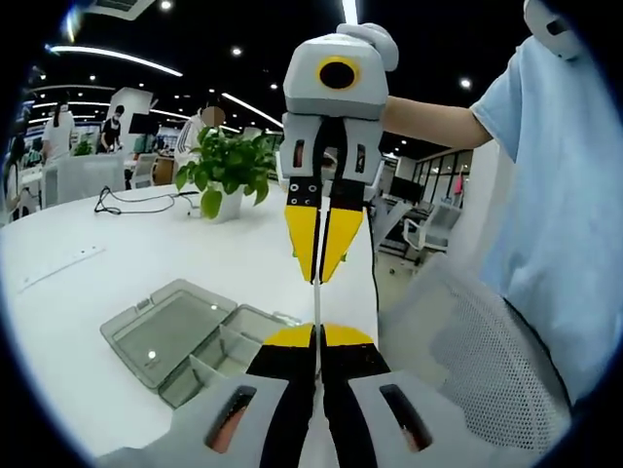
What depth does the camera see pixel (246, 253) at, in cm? 46.7cm
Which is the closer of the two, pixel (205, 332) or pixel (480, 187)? pixel (205, 332)
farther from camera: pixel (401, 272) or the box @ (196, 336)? pixel (401, 272)
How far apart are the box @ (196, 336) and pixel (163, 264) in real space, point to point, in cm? 22.3cm
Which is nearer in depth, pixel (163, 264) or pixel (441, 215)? pixel (163, 264)
